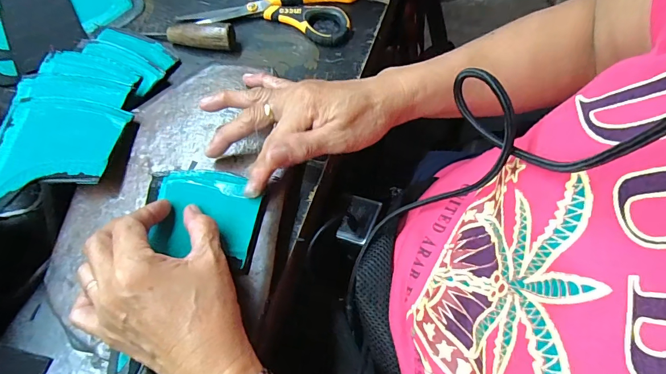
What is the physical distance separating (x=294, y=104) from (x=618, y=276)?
0.223 metres

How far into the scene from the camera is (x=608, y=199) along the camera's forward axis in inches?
6.62

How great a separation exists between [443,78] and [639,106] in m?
0.153

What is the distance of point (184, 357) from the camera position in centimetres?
22.8

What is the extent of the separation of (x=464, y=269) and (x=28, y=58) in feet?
1.477

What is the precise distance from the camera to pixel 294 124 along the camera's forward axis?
0.286m

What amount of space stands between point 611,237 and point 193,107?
12.88 inches

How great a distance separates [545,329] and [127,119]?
344mm

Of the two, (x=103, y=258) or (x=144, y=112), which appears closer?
(x=103, y=258)

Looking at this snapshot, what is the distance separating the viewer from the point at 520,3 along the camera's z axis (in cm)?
140.9

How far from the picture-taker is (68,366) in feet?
0.924

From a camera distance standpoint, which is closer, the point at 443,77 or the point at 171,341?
the point at 171,341

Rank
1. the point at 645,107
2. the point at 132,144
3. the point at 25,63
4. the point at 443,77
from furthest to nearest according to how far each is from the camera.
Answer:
1. the point at 25,63
2. the point at 132,144
3. the point at 443,77
4. the point at 645,107

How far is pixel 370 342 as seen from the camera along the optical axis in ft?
1.043

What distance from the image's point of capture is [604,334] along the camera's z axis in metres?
0.150

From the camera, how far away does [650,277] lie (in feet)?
0.486

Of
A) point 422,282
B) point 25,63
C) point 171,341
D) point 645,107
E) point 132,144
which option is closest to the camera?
point 645,107

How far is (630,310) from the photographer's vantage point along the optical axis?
0.149m

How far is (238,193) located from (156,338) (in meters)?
0.121

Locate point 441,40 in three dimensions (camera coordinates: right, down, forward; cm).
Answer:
(23.0, -31.1, 80.0)

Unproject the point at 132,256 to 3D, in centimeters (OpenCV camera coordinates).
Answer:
(-12.5, 4.3, 23.6)

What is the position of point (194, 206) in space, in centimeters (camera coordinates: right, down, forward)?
(-10.9, 1.5, 29.7)
